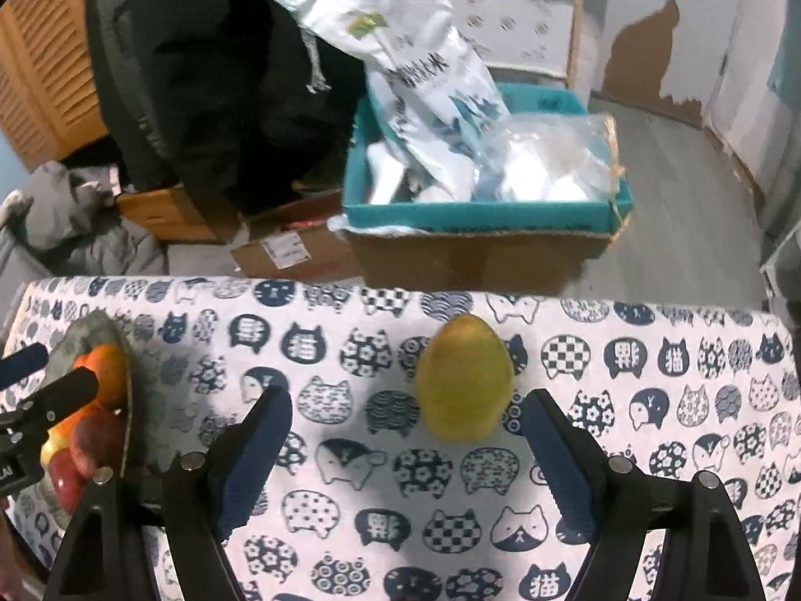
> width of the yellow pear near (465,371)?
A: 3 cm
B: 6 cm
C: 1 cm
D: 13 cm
B
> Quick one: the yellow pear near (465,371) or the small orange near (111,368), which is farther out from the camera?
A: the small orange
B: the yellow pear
A
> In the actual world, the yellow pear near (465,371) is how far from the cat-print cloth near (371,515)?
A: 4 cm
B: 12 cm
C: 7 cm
B
